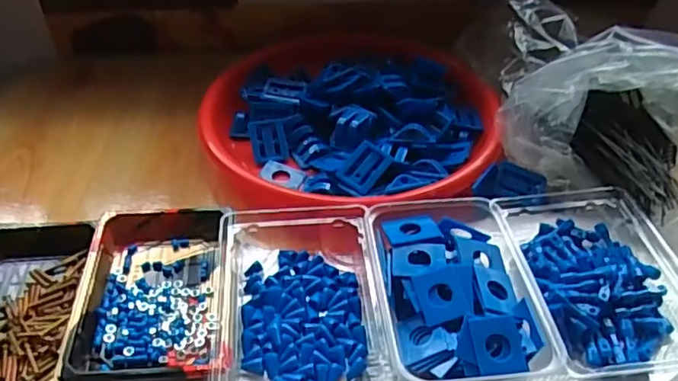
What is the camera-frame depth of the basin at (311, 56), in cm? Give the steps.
Edge pixels: (198, 121), (499, 111)
Actual span across the view ≈ 31.0 cm
Span in the image = √((499 - 198)² + (121 - 111)²) = 301 px
Focal length ≈ 600 px
Depth = focal length · actual span / span in the image = 600 · 31.0 / 301 = 61.8 cm
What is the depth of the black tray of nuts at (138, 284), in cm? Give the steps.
Edge pixels: (140, 213), (140, 380)
Actual span across the view ≈ 12.9 cm
Span in the image = 380 - 213 = 167 px
Depth = focal length · actual span / span in the image = 600 · 12.9 / 167 = 46.3 cm
